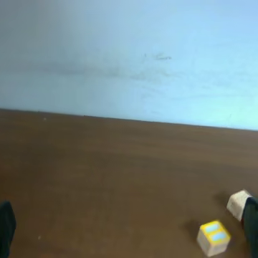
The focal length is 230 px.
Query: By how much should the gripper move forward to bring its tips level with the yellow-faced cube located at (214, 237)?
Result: 14.6 centimeters.
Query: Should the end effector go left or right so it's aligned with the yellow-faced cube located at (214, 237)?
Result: Right.
